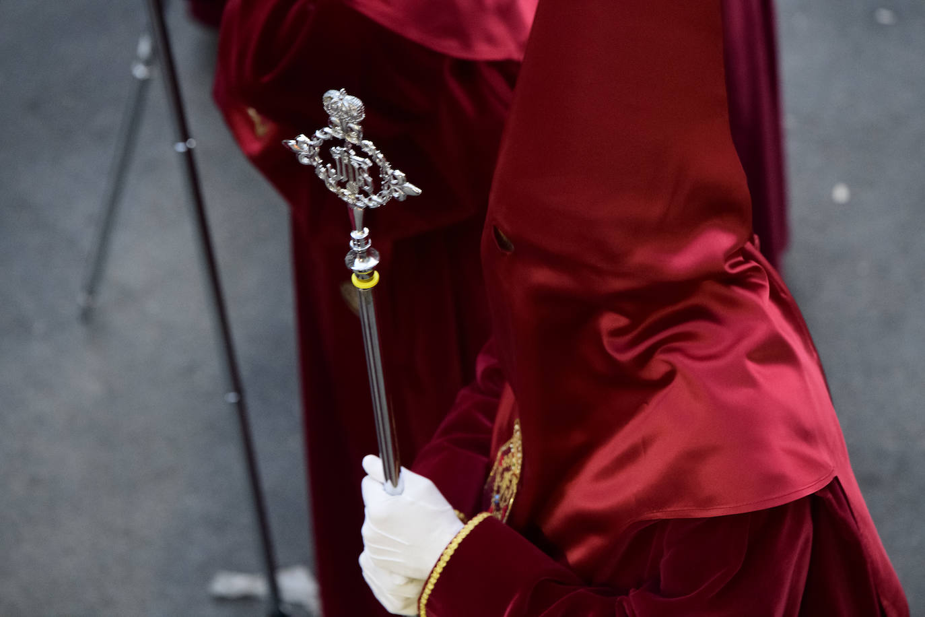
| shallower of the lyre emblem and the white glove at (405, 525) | The lyre emblem. |
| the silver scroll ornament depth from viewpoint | 110.2 cm. |
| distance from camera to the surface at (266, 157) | 158.7 cm. |
